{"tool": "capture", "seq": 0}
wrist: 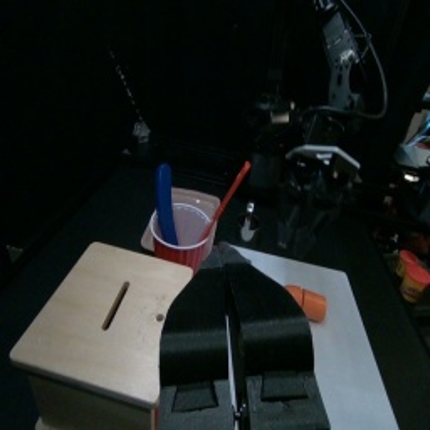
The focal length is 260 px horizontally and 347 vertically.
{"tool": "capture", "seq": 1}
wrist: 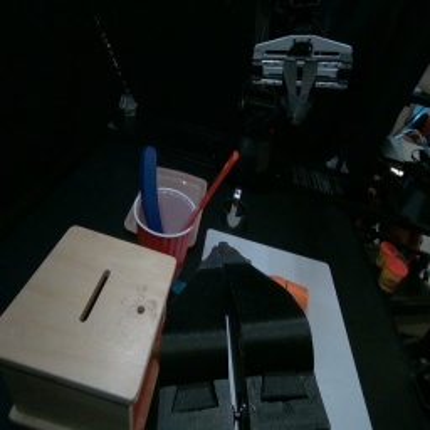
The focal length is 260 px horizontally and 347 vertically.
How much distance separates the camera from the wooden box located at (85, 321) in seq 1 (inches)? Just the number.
10.1
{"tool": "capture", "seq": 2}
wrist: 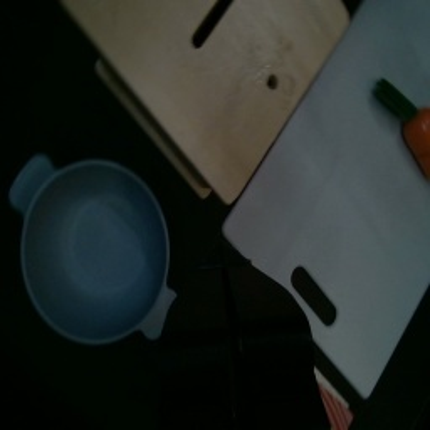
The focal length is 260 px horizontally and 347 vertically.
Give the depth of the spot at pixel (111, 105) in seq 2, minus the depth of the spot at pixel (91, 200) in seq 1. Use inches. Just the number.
-11.5
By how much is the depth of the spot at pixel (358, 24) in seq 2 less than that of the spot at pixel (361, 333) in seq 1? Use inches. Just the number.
5.7
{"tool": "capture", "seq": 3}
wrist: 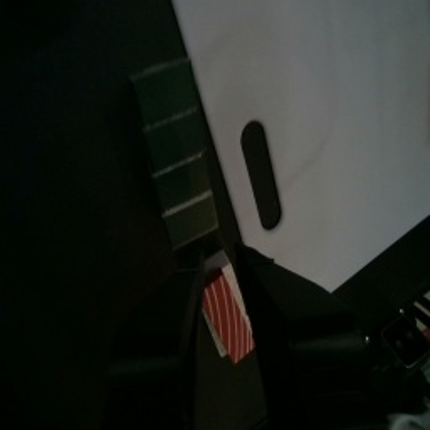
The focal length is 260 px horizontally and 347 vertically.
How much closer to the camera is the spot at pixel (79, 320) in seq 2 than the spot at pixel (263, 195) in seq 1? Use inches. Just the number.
17.4
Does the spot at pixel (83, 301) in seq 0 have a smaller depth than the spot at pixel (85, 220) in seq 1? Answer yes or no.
yes
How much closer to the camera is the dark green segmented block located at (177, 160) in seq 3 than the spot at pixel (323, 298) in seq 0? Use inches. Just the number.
10.4
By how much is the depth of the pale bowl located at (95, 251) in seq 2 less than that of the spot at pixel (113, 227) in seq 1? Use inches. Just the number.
9.8
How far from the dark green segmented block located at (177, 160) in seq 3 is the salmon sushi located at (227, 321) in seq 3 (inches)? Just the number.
4.7
